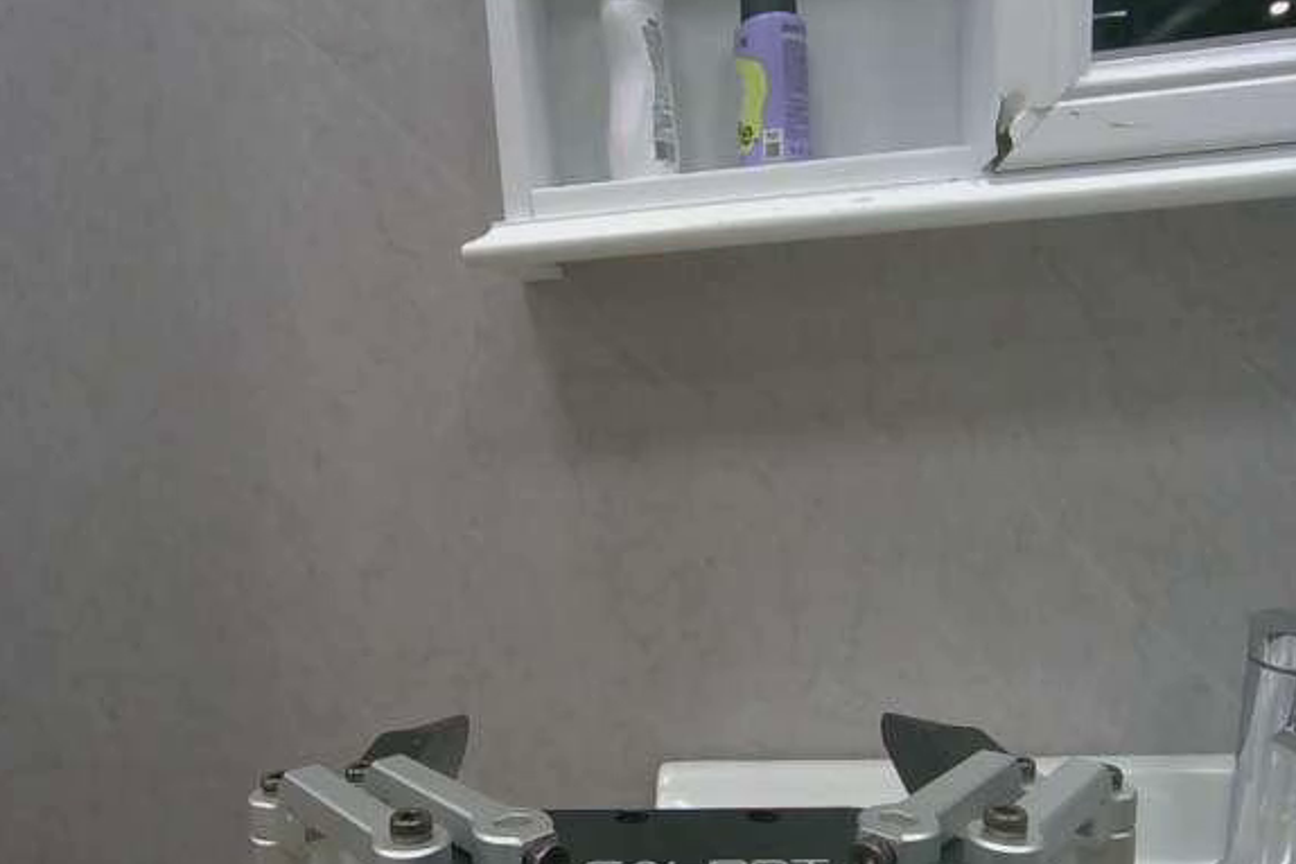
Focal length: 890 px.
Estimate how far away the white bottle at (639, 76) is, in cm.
52.5
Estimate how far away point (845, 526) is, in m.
0.607
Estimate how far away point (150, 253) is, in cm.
63.2
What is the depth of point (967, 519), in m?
0.597
